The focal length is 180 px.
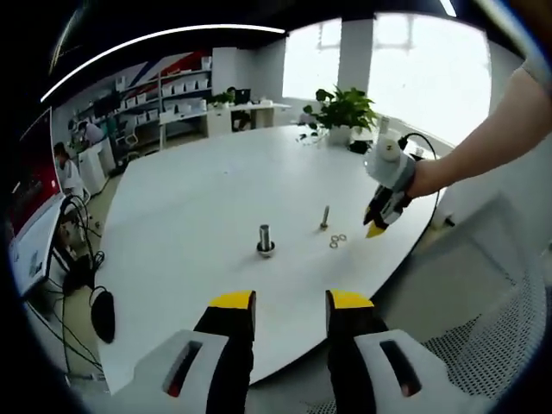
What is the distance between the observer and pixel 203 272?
309 mm

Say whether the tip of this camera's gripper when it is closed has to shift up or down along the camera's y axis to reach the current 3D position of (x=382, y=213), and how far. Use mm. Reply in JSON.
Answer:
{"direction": "up", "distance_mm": 45}

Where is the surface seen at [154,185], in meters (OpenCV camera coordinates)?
(-0.505, -0.097, 0.558)

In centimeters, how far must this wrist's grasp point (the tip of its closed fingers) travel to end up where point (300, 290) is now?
19.5

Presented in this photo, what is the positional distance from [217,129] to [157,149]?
6.405 ft

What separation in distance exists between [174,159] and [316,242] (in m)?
0.805

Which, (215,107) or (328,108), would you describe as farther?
(215,107)

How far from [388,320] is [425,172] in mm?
261

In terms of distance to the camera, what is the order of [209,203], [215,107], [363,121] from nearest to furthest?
1. [209,203]
2. [363,121]
3. [215,107]

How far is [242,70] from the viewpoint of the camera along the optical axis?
407.1 cm

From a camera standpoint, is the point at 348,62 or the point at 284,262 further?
the point at 348,62

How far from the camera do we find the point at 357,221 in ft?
1.486

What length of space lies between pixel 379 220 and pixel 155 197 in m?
0.643

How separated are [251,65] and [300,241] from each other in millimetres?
5857

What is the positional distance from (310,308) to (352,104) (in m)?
0.979

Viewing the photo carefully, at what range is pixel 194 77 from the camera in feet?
11.556

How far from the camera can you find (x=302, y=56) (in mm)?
2958

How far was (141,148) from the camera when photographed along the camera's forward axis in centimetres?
344.3

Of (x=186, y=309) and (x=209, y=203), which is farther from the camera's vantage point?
(x=209, y=203)

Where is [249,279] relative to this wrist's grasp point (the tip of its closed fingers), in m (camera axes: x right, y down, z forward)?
(-0.065, 0.074, 0.182)

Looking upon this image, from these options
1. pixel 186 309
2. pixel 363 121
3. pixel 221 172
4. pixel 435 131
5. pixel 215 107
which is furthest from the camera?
pixel 215 107

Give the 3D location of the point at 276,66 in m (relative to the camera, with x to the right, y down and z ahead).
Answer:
(-0.280, -3.640, 3.579)

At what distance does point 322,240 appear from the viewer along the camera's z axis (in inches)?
15.60

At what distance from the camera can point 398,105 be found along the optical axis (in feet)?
6.614

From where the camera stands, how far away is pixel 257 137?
104.7 centimetres

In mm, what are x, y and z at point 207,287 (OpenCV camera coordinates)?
(-143, 138, 284)

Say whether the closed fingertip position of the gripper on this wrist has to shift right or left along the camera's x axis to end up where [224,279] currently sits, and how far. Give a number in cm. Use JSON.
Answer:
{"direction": "left", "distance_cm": 11.2}
